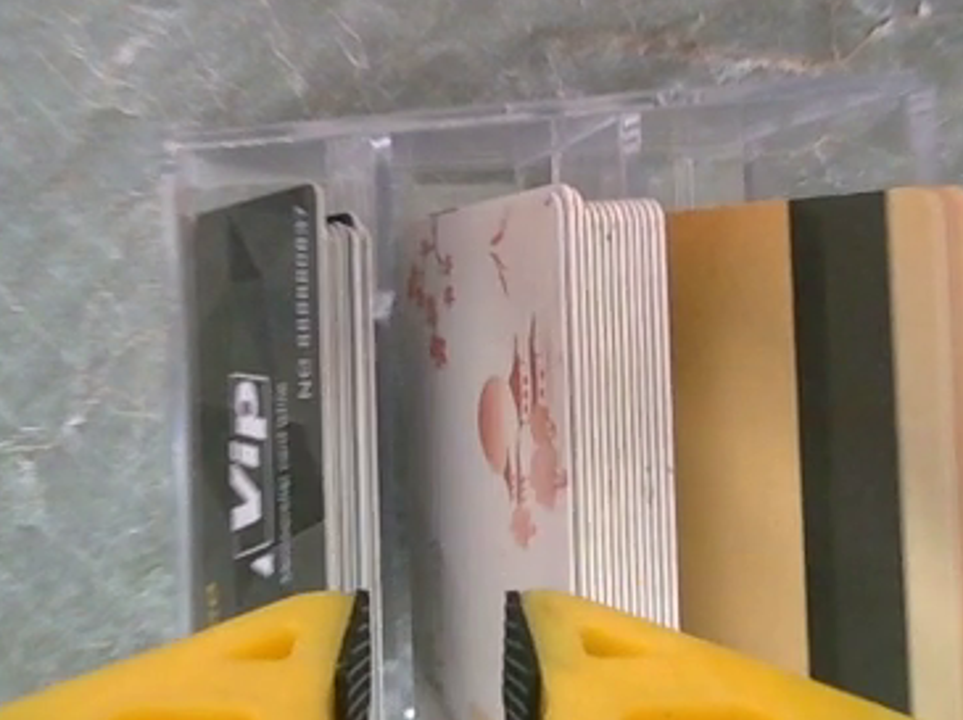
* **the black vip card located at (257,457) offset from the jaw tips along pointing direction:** 2.4 in
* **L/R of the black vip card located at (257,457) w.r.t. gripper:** left
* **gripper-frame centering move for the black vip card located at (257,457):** left: 1.1 in, then down: 1.0 in
